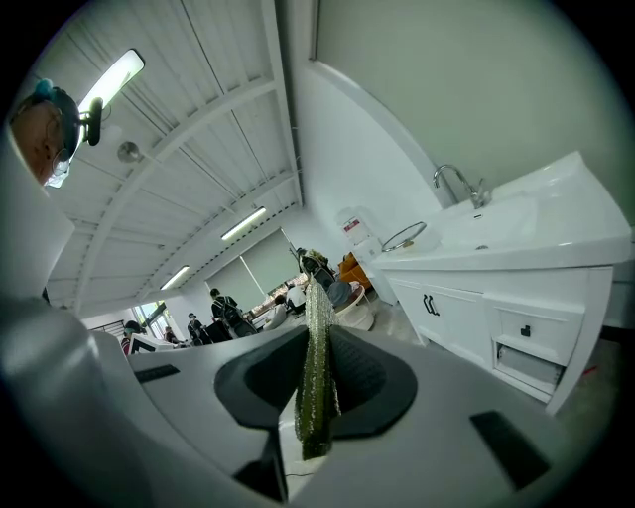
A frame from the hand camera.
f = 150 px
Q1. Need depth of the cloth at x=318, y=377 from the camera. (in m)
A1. 0.08 m

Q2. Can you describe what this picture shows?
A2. A fisheye view from a gripper holding a green, textured strip of material in a bright white room, with a sink cabinet on the right and people and equipment in the background.

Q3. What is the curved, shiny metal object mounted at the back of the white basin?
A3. A faucet

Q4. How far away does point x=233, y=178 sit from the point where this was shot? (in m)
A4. 2.28 m

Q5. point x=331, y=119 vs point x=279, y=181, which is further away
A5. Point x=279, y=181

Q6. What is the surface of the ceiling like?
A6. Ridged, with long parallel lines

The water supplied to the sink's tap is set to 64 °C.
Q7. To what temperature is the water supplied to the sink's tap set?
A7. The water supplied to the sink's tap is set to 64 °C.

